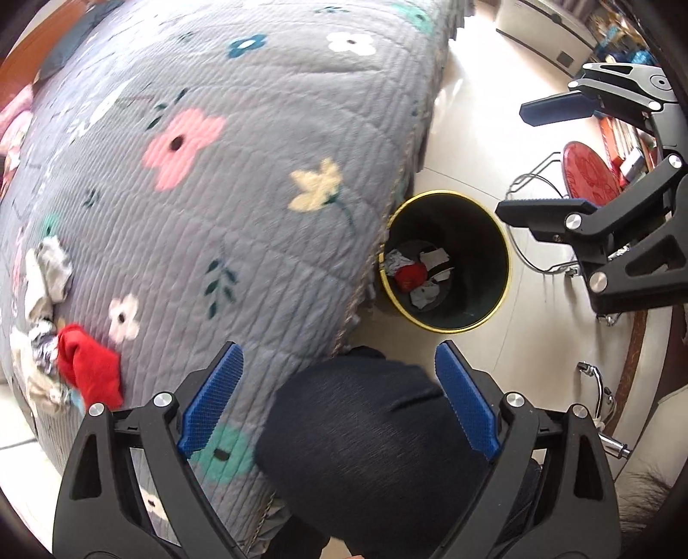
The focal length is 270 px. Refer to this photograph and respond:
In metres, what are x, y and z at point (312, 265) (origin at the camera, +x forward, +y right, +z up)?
(0.208, -0.019, 0.007)

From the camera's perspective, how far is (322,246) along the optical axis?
0.690 ft

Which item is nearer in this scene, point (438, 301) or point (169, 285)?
point (169, 285)

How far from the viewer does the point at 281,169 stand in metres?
0.202

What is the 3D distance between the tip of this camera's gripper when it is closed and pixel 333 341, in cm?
12.0

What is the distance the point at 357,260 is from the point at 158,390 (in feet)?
0.726

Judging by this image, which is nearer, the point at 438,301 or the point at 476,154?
the point at 438,301

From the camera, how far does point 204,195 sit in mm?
200

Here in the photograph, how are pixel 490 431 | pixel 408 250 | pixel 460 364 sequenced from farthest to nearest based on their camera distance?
pixel 408 250 > pixel 460 364 > pixel 490 431

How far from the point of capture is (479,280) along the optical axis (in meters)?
0.511

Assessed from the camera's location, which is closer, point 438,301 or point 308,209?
point 308,209

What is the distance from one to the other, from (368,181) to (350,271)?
0.273ft

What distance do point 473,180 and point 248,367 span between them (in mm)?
773

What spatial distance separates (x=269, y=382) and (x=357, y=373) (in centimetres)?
7.5

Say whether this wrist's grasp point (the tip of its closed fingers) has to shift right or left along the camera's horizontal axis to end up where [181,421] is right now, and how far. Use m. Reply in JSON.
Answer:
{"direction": "left", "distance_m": 0.048}

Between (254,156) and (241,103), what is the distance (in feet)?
0.239

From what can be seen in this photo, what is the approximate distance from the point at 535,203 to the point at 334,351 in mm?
221

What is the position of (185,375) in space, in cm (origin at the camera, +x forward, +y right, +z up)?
(18.4, -12.6, -8.4)

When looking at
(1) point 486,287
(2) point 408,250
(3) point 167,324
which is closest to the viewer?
(3) point 167,324

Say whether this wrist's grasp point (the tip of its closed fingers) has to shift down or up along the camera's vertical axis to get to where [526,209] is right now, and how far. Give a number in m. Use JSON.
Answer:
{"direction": "up", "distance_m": 0.064}

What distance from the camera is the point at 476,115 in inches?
28.16

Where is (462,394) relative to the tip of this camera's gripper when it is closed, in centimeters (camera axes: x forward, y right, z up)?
(-4.8, 4.7, -1.0)

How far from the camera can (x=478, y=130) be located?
0.707 metres

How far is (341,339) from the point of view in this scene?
0.899 feet

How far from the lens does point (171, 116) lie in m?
0.215

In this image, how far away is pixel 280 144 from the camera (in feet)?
0.668

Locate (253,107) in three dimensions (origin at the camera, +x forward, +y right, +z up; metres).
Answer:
(0.209, -0.079, 0.159)
